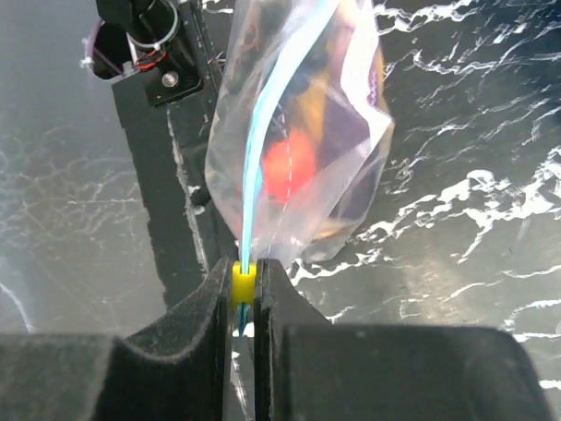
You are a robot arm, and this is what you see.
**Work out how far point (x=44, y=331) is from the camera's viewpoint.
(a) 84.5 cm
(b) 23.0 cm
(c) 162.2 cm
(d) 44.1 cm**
d

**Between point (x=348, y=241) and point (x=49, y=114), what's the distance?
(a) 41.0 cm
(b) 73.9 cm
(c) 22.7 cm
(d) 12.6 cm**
a

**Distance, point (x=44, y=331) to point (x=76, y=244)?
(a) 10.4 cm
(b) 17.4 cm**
a

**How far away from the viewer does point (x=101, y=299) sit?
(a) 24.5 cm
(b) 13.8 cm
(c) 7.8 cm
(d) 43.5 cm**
d

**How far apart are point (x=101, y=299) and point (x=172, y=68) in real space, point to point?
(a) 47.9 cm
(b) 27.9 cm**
b

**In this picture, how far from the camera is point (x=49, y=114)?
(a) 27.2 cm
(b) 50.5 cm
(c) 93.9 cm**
b

